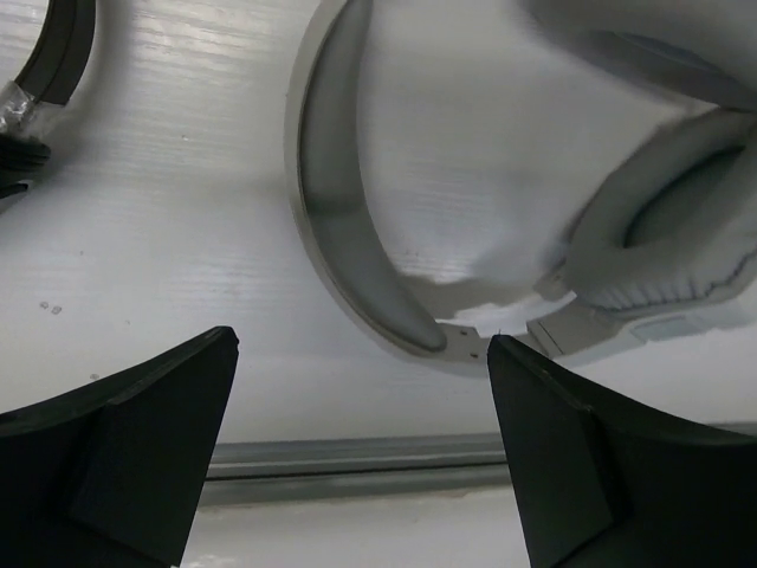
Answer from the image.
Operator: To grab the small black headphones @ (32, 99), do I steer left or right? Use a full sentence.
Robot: Measured against the claw, the small black headphones @ (32, 99) lies left.
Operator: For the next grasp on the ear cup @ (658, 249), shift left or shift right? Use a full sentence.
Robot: From the hand's current position, the ear cup @ (658, 249) is to the right.
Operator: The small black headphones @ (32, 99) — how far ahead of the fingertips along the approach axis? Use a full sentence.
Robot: Depth-wise, along the approach, the small black headphones @ (32, 99) lies in front of the fingers by 54 millimetres.
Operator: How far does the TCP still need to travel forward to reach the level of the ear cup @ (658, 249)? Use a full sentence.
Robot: Along the tool axis, the ear cup @ (658, 249) sits beyond the tool tip by 43 millimetres.
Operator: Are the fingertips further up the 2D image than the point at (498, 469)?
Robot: Yes.
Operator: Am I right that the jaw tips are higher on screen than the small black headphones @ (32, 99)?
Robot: No.
